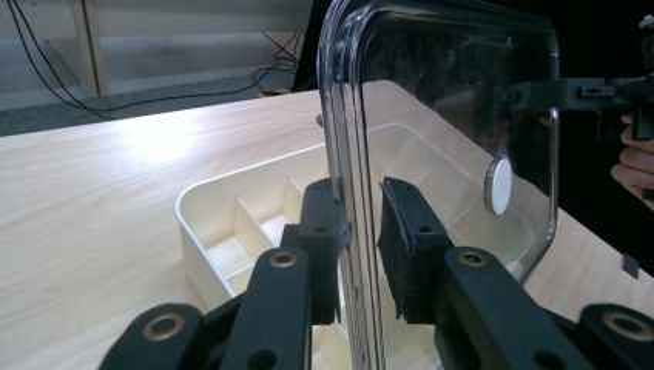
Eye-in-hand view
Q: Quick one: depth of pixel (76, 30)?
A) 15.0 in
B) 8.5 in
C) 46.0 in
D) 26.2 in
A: C
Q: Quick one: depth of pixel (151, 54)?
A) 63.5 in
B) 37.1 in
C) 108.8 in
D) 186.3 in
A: A
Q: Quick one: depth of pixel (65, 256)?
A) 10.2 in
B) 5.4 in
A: A
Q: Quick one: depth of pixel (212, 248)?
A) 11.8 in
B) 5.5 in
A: A
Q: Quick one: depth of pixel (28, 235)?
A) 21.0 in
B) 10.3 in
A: B
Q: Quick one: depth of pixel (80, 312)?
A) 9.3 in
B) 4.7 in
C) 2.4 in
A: A
